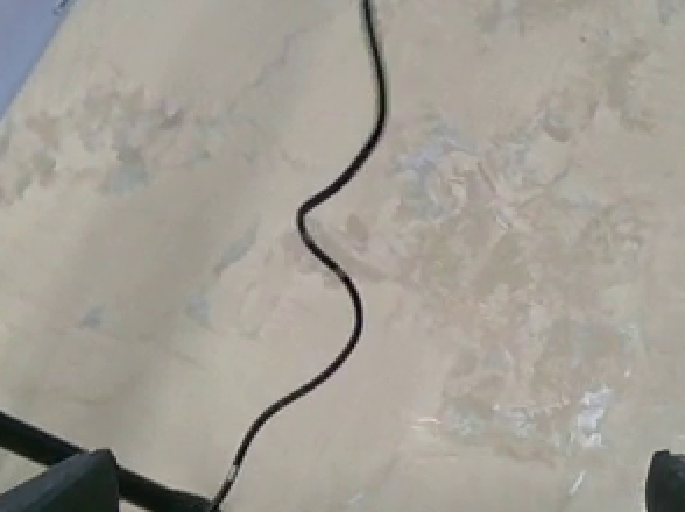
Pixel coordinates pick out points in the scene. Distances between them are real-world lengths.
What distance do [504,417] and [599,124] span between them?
174 millimetres

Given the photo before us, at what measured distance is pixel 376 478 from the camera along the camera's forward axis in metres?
0.40

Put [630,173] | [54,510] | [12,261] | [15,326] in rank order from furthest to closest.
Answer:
[12,261] > [15,326] > [630,173] > [54,510]

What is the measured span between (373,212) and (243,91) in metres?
0.16

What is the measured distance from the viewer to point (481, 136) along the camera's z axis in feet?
1.64

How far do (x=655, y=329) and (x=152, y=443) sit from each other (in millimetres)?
252

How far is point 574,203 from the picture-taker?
1.465ft

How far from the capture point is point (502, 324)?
1.381 ft

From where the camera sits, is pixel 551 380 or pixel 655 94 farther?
pixel 655 94

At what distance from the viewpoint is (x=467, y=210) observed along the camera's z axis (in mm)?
472

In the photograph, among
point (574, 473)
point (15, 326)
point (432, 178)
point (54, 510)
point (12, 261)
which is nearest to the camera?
point (54, 510)

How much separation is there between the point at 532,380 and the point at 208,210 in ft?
0.78

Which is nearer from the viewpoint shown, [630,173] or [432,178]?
[630,173]

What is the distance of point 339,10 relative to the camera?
622mm

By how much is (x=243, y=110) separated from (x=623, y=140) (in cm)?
24.9

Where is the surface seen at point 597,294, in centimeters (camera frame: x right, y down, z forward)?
(11.8, 1.8, 41.0)

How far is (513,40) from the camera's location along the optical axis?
1.761 feet

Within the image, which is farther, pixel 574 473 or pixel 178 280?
pixel 178 280

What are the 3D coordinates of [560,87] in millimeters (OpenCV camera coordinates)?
(120, -93, 499)

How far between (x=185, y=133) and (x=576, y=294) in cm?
30.0

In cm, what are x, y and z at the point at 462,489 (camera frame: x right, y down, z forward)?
(5.1, 10.0, 37.9)

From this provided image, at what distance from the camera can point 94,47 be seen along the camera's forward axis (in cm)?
71.6

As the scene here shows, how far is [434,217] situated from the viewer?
0.48 metres
